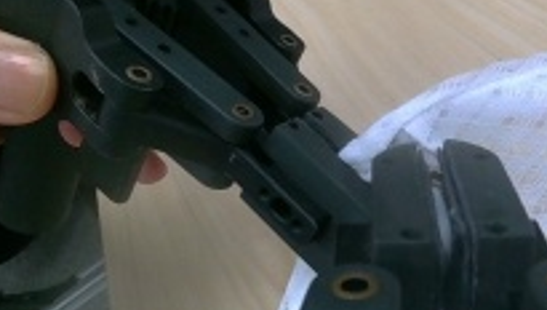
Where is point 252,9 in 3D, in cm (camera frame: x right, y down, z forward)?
(-0.5, -4.0, 16.3)

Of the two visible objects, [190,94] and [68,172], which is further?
[68,172]

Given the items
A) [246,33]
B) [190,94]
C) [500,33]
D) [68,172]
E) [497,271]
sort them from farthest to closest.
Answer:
[500,33]
[68,172]
[246,33]
[190,94]
[497,271]

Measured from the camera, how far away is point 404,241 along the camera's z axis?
2.88 inches

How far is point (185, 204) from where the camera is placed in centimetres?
27.5

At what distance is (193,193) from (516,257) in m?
0.216

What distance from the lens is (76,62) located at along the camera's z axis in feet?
0.442

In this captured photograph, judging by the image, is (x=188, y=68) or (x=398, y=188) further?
(x=188, y=68)

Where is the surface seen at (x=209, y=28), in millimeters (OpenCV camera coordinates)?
(-16, -33, 156)

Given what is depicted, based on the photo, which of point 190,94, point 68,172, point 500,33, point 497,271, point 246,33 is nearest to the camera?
point 497,271

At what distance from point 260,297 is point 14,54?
118mm

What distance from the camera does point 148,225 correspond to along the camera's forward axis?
0.280 meters

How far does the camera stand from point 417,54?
0.848 feet

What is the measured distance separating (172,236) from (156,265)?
0.047 feet

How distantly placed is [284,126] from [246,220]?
11.2cm

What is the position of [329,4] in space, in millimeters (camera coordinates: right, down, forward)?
(32, -85, 327)

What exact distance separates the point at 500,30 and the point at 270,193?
15.5 cm

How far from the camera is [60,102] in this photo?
5.76 inches

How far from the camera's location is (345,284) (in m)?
0.070

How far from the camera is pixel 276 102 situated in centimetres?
15.2

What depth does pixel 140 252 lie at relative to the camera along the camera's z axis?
27.0 centimetres

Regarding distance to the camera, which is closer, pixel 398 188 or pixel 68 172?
pixel 398 188

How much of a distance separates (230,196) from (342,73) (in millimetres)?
78
